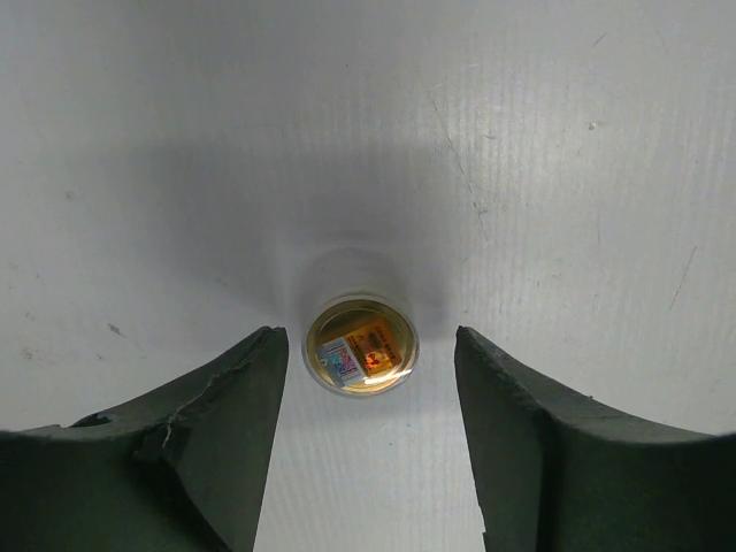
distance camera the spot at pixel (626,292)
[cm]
16.2 cm
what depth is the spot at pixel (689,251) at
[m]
0.157 m
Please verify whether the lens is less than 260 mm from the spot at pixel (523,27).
yes
